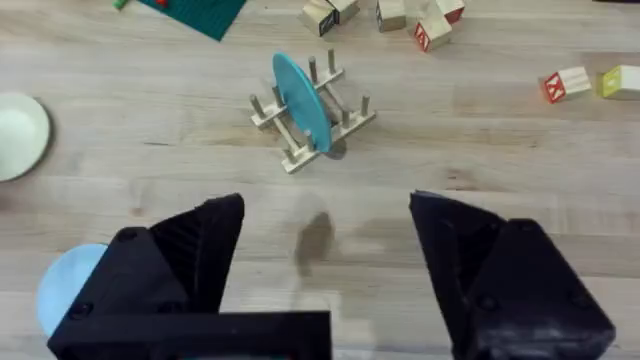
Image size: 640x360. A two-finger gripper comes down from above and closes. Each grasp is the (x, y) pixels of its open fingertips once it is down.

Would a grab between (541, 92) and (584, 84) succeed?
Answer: Yes

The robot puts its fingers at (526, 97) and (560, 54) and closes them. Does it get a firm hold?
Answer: No

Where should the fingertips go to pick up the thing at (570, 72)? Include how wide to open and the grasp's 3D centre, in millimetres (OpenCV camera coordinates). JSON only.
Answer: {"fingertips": [[543, 73], [581, 104]], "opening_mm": 58, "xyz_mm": [289, -105, 444]}

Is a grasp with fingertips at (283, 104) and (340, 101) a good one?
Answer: Yes

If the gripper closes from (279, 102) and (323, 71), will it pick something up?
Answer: Yes

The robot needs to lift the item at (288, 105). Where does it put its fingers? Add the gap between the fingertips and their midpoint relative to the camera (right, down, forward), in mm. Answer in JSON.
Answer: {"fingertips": [[265, 83], [305, 52]], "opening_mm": 52, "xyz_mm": [-39, -109, 371]}

